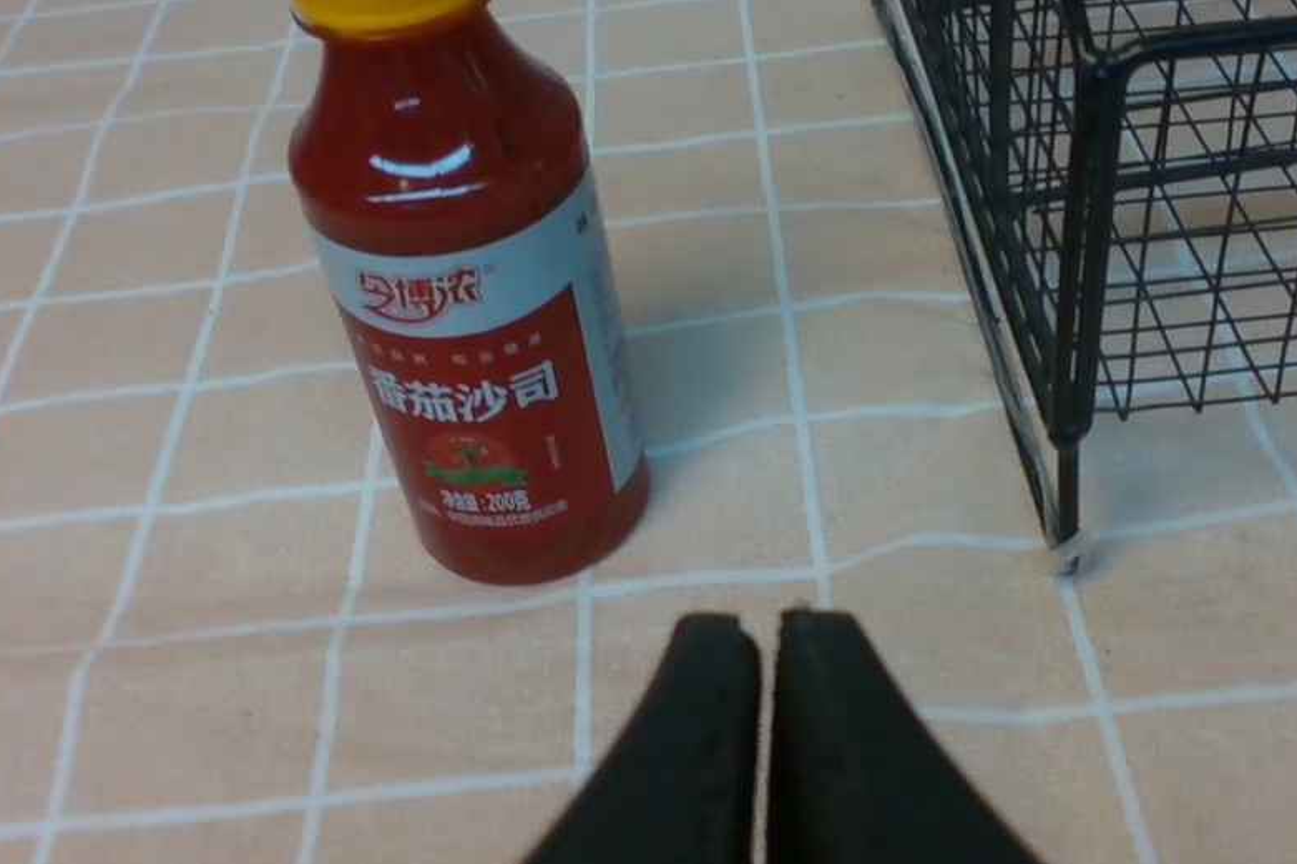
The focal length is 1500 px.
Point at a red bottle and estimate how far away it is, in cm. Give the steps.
Position in the image: (442, 178)
Opposite edges: (301, 200), (578, 105)
Span in pixels = √((578 - 301)² + (200 - 105)²) = 293 px
Real span ≈ 4.9 cm
Distance = focal length × real span / span in pixels = 1500 × 4.9 / 293 = 25.1 cm
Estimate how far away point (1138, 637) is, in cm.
28.2
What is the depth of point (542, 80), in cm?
25.6
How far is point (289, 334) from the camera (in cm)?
37.2
